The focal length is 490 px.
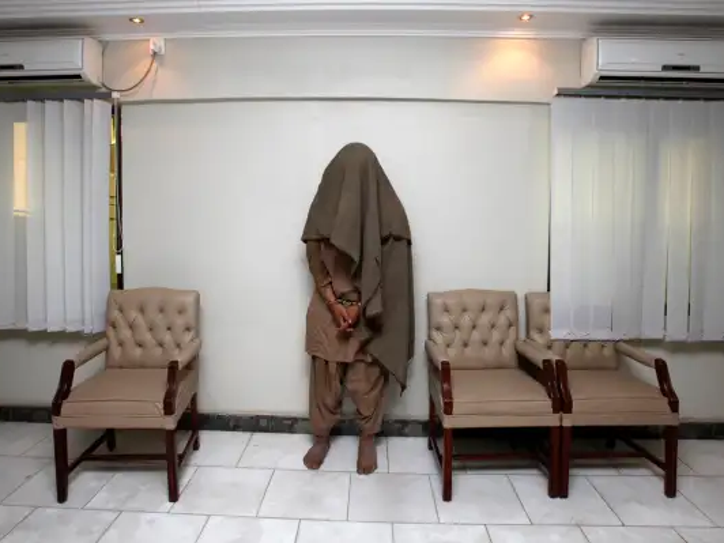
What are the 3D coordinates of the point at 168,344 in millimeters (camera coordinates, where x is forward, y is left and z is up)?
(2833, 1126, -426)

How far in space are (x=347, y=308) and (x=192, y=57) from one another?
5.96ft

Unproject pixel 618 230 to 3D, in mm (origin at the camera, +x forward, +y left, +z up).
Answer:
(2949, -1499, 239)

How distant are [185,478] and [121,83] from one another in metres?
2.36

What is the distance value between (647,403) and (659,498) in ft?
1.57

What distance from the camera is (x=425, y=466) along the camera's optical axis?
109 inches

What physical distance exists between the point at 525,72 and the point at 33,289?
10.8ft

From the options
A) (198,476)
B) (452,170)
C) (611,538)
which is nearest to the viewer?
(611,538)

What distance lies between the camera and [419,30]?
2.94 metres

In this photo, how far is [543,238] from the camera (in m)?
3.10

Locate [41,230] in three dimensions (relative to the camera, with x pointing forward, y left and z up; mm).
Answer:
(2982, 1975, 252)

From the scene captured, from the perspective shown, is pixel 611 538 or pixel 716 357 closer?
pixel 611 538

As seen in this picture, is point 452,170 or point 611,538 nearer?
point 611,538

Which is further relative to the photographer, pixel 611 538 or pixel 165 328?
pixel 165 328

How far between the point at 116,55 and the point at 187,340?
1.83 m

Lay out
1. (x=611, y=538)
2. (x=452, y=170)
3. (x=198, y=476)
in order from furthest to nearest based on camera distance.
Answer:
1. (x=452, y=170)
2. (x=198, y=476)
3. (x=611, y=538)

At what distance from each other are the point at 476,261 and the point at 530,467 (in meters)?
1.21

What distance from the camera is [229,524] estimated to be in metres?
2.19

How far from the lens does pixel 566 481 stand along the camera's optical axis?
2.47 meters

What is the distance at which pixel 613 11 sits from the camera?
2.71 m

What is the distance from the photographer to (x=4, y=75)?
112 inches

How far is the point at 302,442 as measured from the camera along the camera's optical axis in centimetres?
302

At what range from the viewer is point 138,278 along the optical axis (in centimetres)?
311
